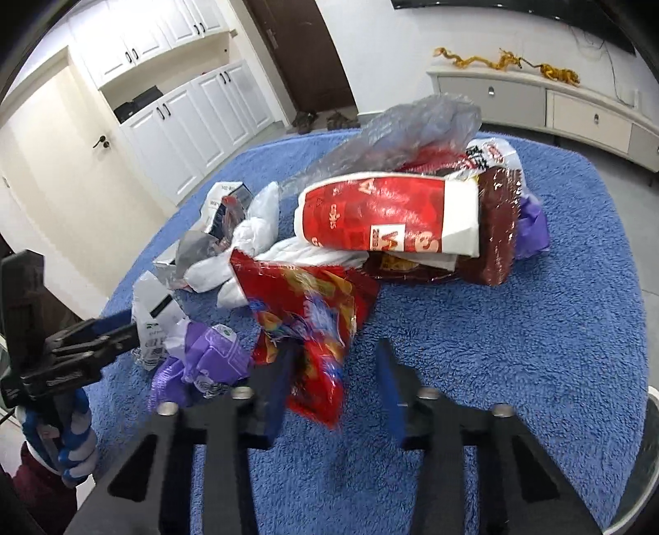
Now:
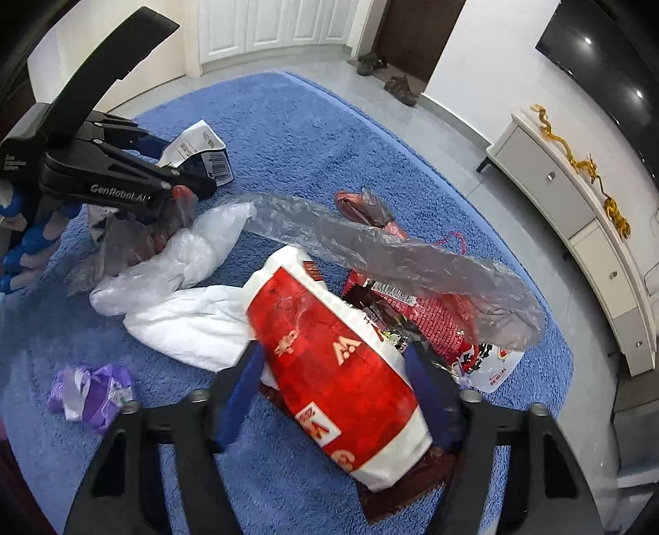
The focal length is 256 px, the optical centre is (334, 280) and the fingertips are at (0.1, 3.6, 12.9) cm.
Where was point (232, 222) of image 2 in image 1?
[270, 195]
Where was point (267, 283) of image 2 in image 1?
[304, 205]
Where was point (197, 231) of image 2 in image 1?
[250, 216]
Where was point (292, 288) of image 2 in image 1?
[319, 192]
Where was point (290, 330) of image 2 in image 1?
[330, 206]
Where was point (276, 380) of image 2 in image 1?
[343, 244]
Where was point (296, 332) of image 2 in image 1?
[334, 204]
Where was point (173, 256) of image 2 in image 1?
[240, 239]
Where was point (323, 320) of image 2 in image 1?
[345, 187]
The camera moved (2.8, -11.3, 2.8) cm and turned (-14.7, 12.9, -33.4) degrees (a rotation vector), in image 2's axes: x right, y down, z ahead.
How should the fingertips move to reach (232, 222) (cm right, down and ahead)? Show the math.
Same point in image 1: (270, 195)
Lens distortion: small
Corrected for the turn = (270, 195) rotated by (14.7, -12.9, 33.4) degrees = (287, 62)
Parallax in y = 62 - 222 = -160 px
Pixels from centre = 62 - 280 = -218 px
Depth = (focal length * move down - pixels from centre * move ahead) / parallax = (256 * (-11.3) - (-218) * 2.8) / (-160) = (-2892.8 - (-610.4)) / (-160) = -2282.4 / (-160) = 14.3 cm
Right of the camera: about -6.2 cm
Down from the camera: about -3.5 cm
From the fingertips = (right, down, depth) - fingertips = (-6.2, -3.5, 14.3) - (0.1, 3.6, 12.9) = (-6.3, -7.1, 1.4) cm
Between the fingers? no
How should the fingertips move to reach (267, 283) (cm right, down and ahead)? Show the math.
Same point in image 1: (304, 205)
Lens distortion: small
Corrected for the turn = (304, 205) rotated by (14.7, -12.9, 33.4) degrees = (315, 102)
Parallax in y = 102 - 283 = -181 px
Pixels from centre = 102 - 280 = -178 px
Depth = (focal length * move down - pixels from centre * move ahead) / parallax = (256 * (-11.3) - (-178) * 2.8) / (-181) = (-2892.8 - (-498.4)) / (-181) = -2394.4 / (-181) = 13.2 cm
Right of the camera: about -3.6 cm
Down from the camera: about 0.1 cm
From the fingertips = (right, down, depth) - fingertips = (-3.6, 0.1, 13.2) - (0.1, 3.6, 12.9) = (-3.7, -3.5, 0.3) cm
Between the fingers? no
